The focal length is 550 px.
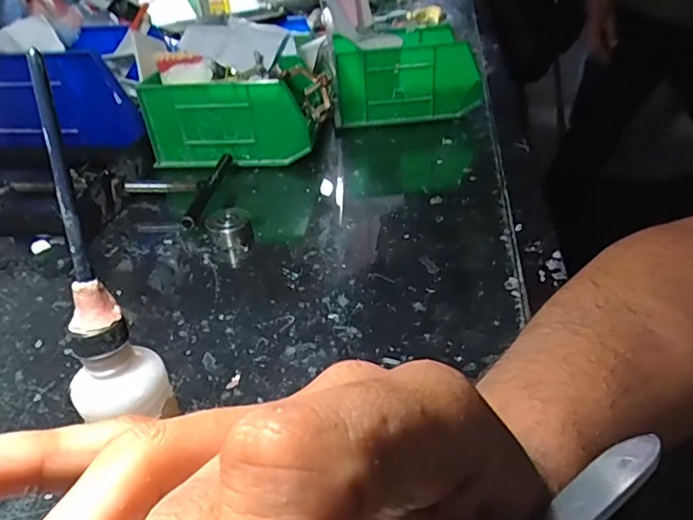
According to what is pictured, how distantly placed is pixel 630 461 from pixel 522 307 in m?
0.24

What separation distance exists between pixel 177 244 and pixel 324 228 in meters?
0.12

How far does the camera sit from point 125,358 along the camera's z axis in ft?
0.74

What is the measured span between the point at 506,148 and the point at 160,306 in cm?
36.3

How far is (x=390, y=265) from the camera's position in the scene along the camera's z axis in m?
0.40

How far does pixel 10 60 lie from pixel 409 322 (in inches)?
19.18

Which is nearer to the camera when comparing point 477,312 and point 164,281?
point 477,312

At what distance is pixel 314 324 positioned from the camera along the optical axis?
14.13 inches

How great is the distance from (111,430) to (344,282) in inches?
10.61

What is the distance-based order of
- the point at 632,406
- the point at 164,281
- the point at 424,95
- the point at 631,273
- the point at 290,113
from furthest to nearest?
the point at 424,95 → the point at 290,113 → the point at 164,281 → the point at 631,273 → the point at 632,406

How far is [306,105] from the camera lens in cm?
57.0

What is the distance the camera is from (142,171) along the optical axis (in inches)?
21.26

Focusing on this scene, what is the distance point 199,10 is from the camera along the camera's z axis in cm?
109.4

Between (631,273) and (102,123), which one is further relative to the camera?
(102,123)

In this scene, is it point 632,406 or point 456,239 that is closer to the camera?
point 632,406

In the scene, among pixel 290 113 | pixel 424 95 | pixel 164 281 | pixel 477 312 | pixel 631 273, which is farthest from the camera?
pixel 424 95

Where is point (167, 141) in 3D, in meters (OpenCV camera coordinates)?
(-0.181, -0.120, 0.558)

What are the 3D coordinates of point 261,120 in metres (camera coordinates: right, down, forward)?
(-0.082, -0.135, 0.533)

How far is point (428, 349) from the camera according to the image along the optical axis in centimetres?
33.3

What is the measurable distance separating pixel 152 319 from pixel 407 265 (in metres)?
0.18

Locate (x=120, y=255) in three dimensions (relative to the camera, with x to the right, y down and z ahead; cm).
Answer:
(-18.2, -0.4, 44.3)

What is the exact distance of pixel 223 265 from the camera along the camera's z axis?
419 millimetres

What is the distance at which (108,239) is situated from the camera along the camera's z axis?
46.3 cm
